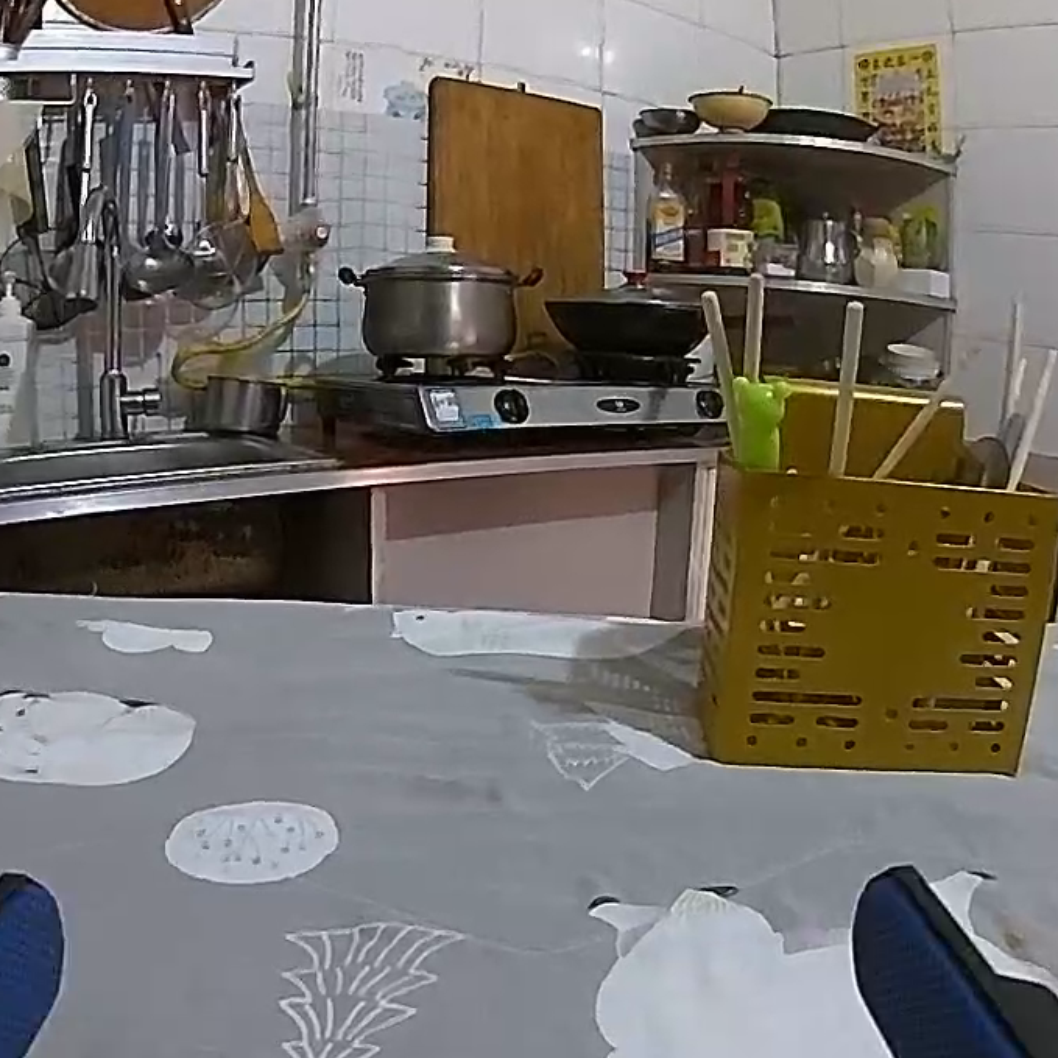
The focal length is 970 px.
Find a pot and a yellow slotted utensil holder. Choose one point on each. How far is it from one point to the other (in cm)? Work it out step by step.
Pot: at (437, 304), depth ≈ 142.1 cm
Yellow slotted utensil holder: at (879, 624), depth ≈ 38.4 cm
Gap in the image plane ≈ 51.8 cm
Depth gap = 142.1 − 38.4 = 103.7 cm
Total distance = √(gap in the image plane² + depth gap²) = √(51.8² + 103.7²) = 115.9 cm
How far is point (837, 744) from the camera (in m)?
0.40
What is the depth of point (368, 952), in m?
0.28
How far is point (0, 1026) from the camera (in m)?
0.09
